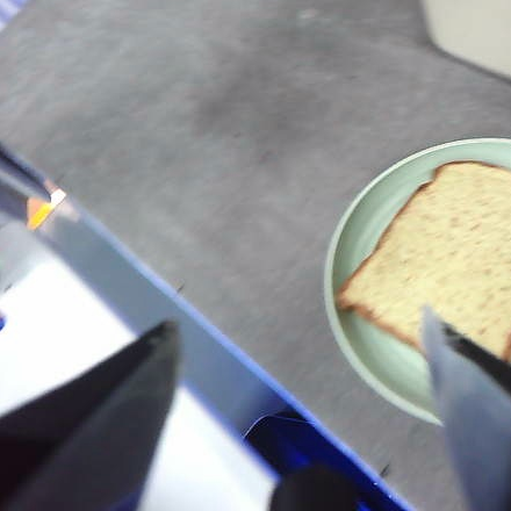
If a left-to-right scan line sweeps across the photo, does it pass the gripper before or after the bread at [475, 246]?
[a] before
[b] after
a
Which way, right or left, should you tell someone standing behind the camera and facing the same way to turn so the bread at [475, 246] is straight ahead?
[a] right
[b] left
a
